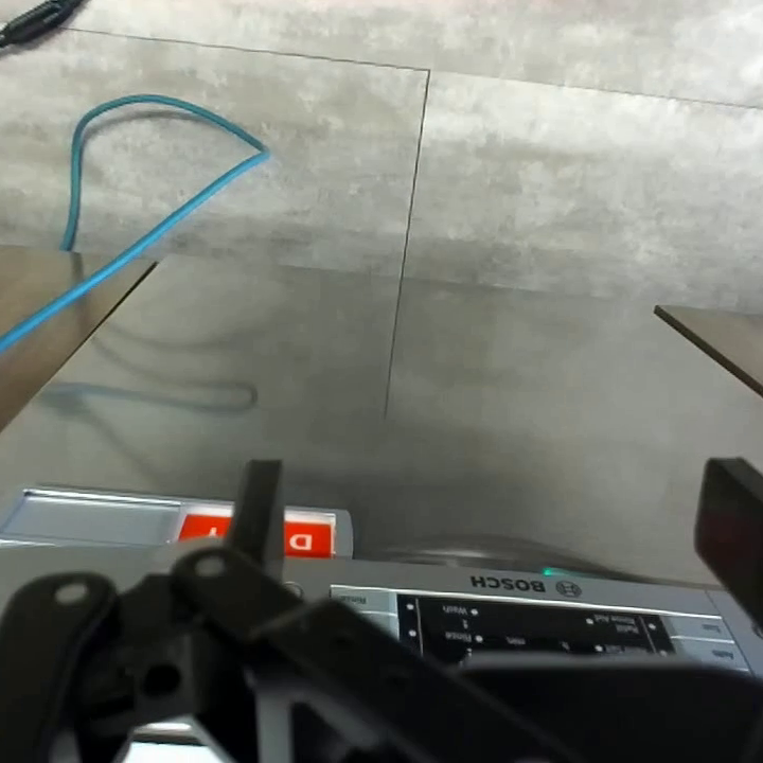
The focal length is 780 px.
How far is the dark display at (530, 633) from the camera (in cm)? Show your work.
Real size ≈ 12.1 cm
Endpoints: (399, 627), (670, 641)
Apparent size = sqrt((670 - 399)^2 + (641 - 627)^2) = 271 px
Depth = focal length * real size / apparent size = 780 * 12.1 / 271 = 34.8 cm
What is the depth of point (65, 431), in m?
0.49
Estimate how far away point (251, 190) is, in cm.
101.5
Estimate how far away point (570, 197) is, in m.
1.01
